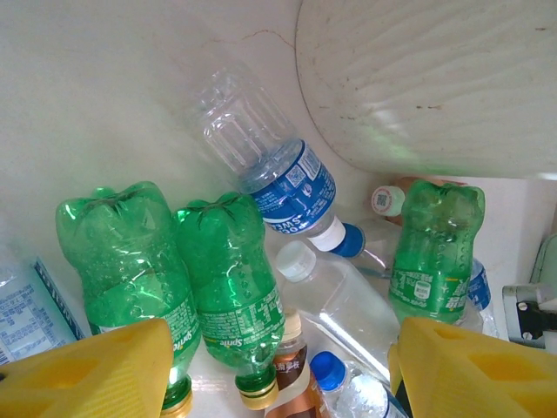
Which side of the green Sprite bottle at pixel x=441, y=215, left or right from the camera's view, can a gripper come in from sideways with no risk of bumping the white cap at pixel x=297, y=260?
right
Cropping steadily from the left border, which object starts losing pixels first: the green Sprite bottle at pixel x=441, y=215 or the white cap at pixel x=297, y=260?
the white cap
